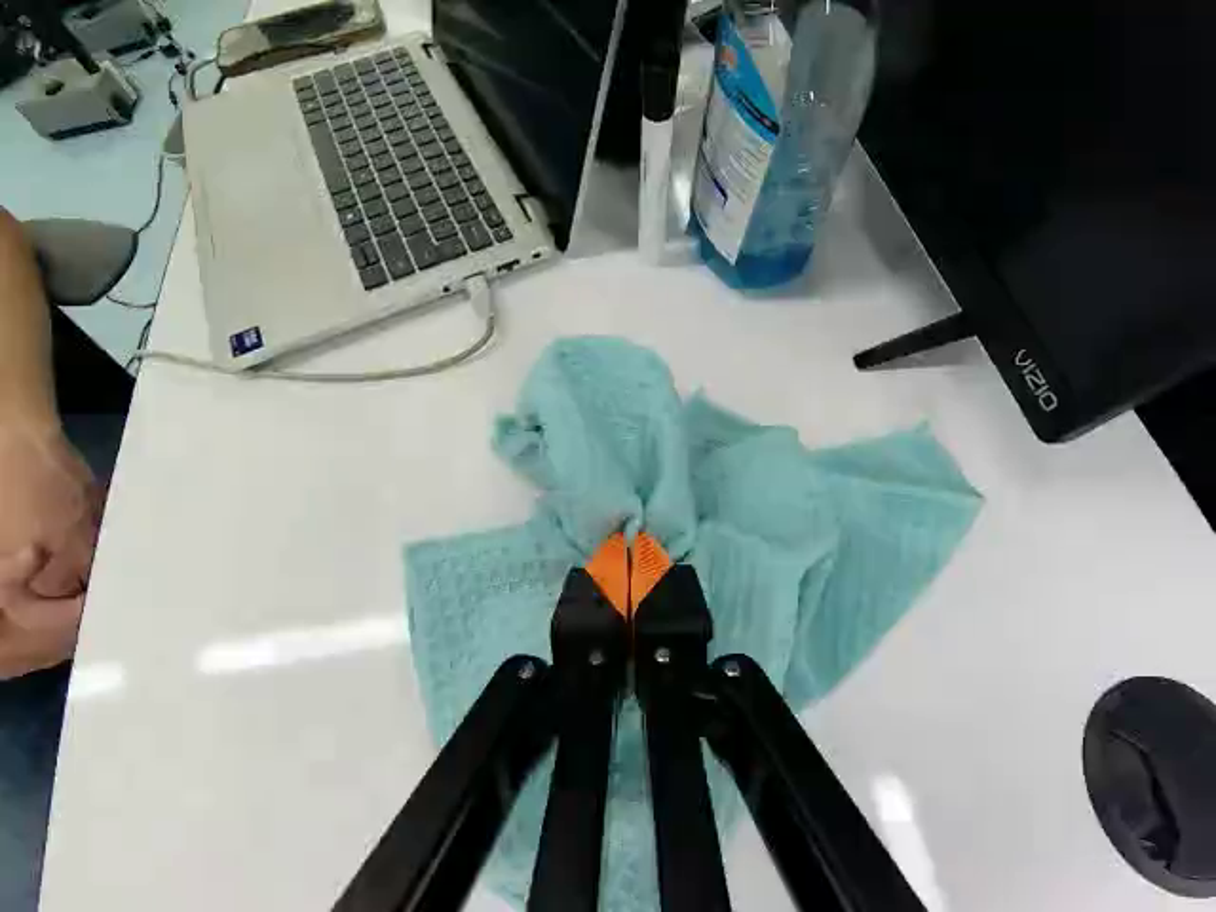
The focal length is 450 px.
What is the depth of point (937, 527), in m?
0.232
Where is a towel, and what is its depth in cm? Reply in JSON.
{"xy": [812, 546], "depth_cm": 19.9}
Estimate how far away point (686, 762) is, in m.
0.099
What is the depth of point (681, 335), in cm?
29.1
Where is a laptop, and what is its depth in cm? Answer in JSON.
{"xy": [356, 189], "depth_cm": 32.6}
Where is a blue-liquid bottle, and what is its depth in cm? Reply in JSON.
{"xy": [791, 67], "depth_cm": 20.0}
